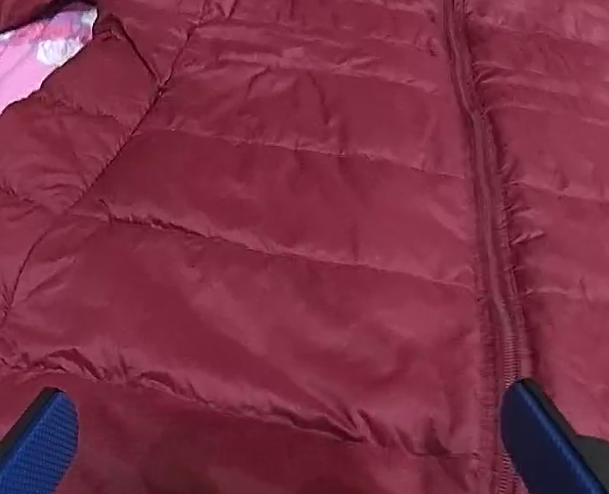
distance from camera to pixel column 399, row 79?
approximately 29.3 cm
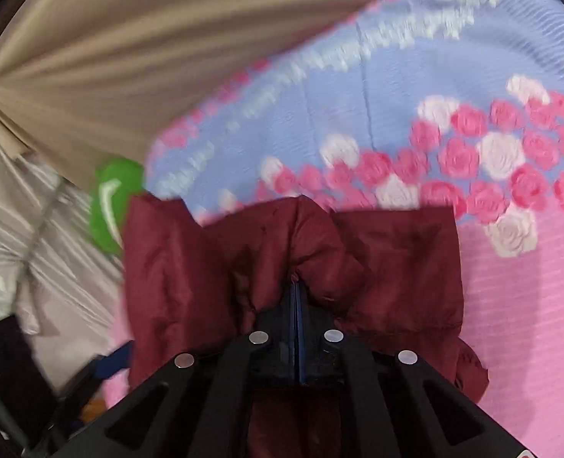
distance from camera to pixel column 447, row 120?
approximately 14.1 cm
